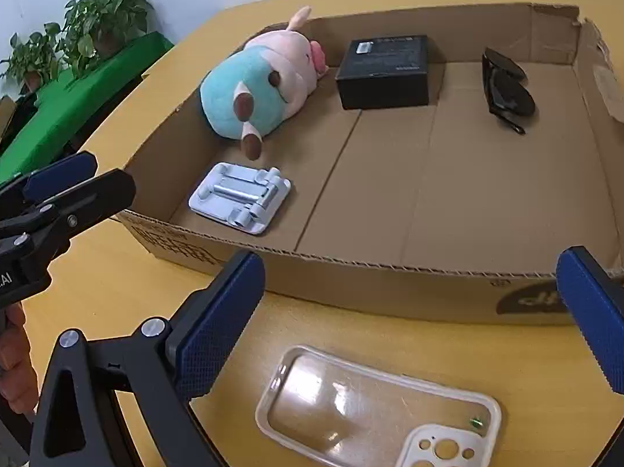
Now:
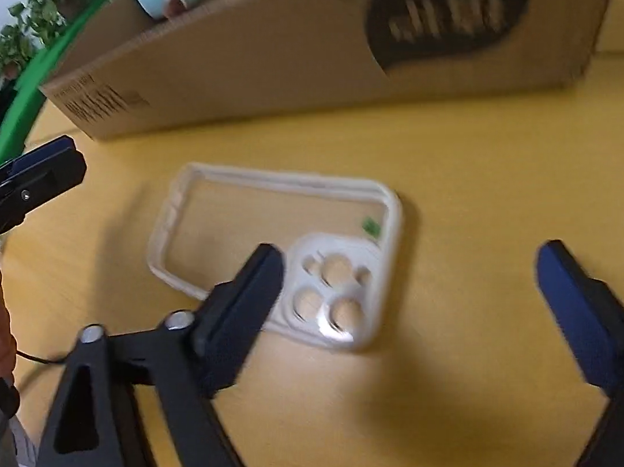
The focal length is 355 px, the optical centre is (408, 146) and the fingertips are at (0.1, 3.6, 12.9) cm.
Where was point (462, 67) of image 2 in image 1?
[555, 314]
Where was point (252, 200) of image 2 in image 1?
[362, 385]
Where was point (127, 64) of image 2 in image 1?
[230, 248]
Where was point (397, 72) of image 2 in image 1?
[506, 315]
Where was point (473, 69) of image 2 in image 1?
[562, 315]
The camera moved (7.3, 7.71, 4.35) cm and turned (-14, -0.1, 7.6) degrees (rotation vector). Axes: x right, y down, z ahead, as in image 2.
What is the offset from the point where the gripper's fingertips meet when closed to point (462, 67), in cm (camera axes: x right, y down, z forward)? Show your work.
Same point in image 1: (555, 314)
Lens distortion: too large to triangulate
Estimated depth: about 15.5 cm
Right of the camera = (x - centre x) * depth / focal length = (462 - 408) * 15.5 / 355 = 2.4 cm
Down from the camera = (y - centre y) * depth / focal length = (67 - 146) * 15.5 / 355 = -3.4 cm
From the fingertips = (right, down, depth) - fingertips = (2.4, -3.4, 15.5) - (0.1, 3.6, 12.9) = (2.3, -7.0, 2.6) cm
Between the fingers? no
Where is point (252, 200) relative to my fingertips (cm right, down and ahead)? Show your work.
Same point in image 1: (362, 385)
Lens distortion: too large to triangulate
Estimated depth: about 17.3 cm
Right of the camera: about -8.2 cm
Down from the camera: about 2.9 cm
From the fingertips = (right, down, depth) - fingertips = (-8.2, 2.9, 17.3) - (0.1, 3.6, 12.9) = (-8.3, -0.7, 4.4) cm
Between the fingers? no
